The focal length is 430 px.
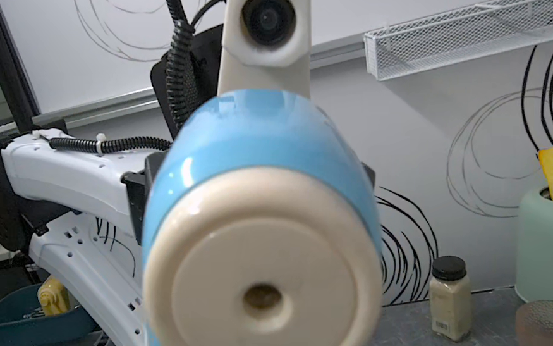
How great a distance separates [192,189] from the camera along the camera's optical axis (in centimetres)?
8.4

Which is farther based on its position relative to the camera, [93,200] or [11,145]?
[11,145]

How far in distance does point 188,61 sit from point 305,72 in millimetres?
97

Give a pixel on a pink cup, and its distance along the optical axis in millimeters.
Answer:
(552,344), 465 millimeters

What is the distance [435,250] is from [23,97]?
724 millimetres

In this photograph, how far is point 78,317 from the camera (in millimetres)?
752

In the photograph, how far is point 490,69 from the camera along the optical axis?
66.3 centimetres

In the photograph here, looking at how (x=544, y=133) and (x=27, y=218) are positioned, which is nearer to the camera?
(x=27, y=218)

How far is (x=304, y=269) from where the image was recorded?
0.080 metres

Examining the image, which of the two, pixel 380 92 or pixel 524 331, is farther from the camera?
pixel 380 92

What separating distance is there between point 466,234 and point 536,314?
242 millimetres

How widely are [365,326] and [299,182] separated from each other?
3.1 centimetres

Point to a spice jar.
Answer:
(451, 306)

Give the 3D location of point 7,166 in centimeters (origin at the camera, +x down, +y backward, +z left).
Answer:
(-0.5, -40.9, 26.5)

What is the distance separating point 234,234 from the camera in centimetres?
7.8

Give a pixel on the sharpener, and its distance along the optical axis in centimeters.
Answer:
[258, 221], 7.8 centimeters

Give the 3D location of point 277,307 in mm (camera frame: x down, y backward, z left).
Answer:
(26, -85, 0)

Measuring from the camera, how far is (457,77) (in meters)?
0.667

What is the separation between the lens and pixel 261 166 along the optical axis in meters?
0.083

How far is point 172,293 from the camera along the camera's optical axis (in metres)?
0.081
